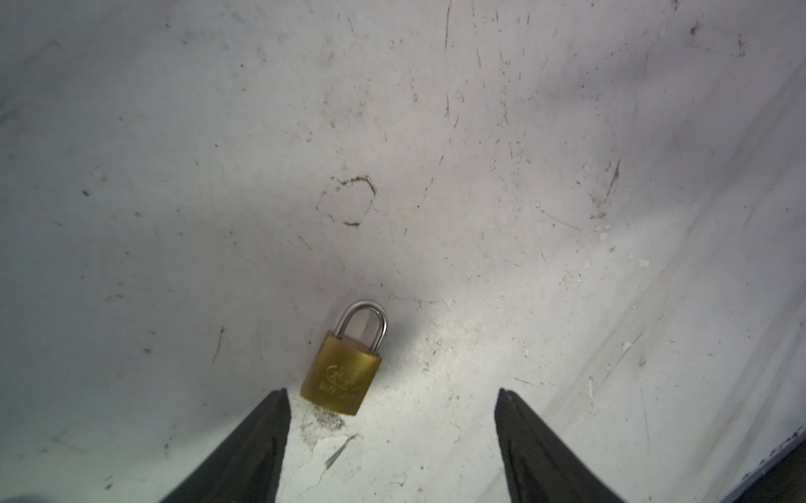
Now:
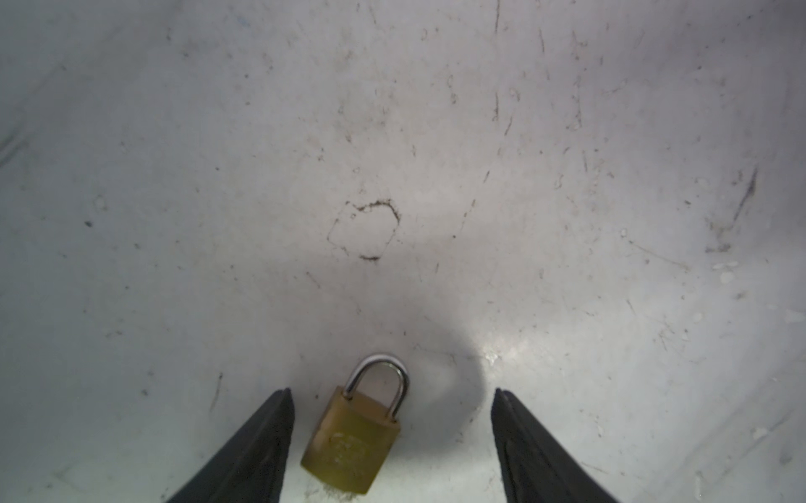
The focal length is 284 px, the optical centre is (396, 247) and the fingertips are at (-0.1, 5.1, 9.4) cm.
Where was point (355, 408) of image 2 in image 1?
[345, 345]
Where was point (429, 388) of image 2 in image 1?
[401, 328]
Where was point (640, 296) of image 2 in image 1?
[550, 251]
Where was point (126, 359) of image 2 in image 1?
[128, 321]
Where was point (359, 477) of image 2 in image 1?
[350, 400]
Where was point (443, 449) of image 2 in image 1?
[414, 378]
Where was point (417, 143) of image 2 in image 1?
[388, 131]
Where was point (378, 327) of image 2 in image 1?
[359, 281]
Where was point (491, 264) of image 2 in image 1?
[446, 228]
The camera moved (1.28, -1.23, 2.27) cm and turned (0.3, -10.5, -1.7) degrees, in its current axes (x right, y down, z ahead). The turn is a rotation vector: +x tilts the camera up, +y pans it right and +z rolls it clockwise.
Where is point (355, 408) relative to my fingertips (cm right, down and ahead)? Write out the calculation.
Same point in image 1: (345, 345)
Lens distortion: small
Corrected for the turn = (345, 345) rotated by (-0.3, 10.5, 1.7) degrees = (395, 344)
Parallax in y = 344 - 408 = -64 px
Pixels from centre = 344 - 247 = 97 px
Depth = (focal length · move down - pixels from centre · move ahead) / parallax = (284 · (-1.23) - 97 · 2.27) / (-64) = (-349.32 - 220.19) / (-64) = -569.51 / (-64) = 8.9 cm
Right of the camera ≈ -1.3 cm
Down from the camera ≈ 4.7 cm
From the fingertips = (right, down, depth) - fingertips = (-1.3, 4.7, 8.9) - (-0.1, 5.1, 9.4) = (-1.2, -0.4, -0.5) cm
Between the fingers? yes
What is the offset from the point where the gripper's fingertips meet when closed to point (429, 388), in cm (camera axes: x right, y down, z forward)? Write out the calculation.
Same point in image 1: (401, 328)
Lens distortion: small
Corrected for the turn = (401, 328) rotated by (-0.3, 10.5, 1.7) degrees = (451, 332)
Parallax in y = 332 - 388 = -56 px
Pixels from centre = 332 - 247 = 85 px
Depth = (focal length · move down - pixels from centre · move ahead) / parallax = (284 · (-1.23) - 85 · 2.27) / (-56) = (-349.32 - 192.95) / (-56) = -542.27 / (-56) = 9.7 cm
Right of the camera ≈ 1.1 cm
Down from the camera ≈ 4.5 cm
From the fingertips = (right, down, depth) - fingertips = (1.1, 4.5, 9.7) - (-0.1, 5.1, 9.4) = (1.2, -0.6, 0.3) cm
Between the fingers? yes
